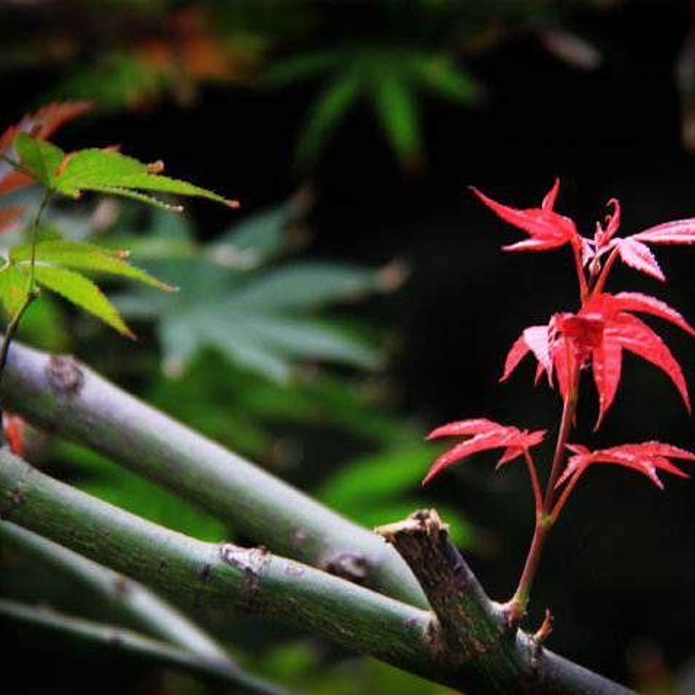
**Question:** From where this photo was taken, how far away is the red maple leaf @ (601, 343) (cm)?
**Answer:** Relative to the camera, the red maple leaf @ (601, 343) sits at a depth of 19.9 centimeters.

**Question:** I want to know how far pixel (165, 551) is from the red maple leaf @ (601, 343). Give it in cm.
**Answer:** The real-world distance between pixel (165, 551) and the red maple leaf @ (601, 343) is approximately 9.7 centimeters.

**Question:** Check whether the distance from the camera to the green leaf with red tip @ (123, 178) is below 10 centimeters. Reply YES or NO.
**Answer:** NO

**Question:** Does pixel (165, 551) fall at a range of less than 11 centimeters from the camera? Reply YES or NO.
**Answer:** NO

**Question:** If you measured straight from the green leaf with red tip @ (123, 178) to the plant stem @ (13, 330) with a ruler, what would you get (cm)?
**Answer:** In the real scene, the green leaf with red tip @ (123, 178) and the plant stem @ (13, 330) are separated by 4.2 centimeters, point to point.

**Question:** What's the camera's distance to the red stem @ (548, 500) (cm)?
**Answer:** The depth of the red stem @ (548, 500) is 20.7 centimeters.

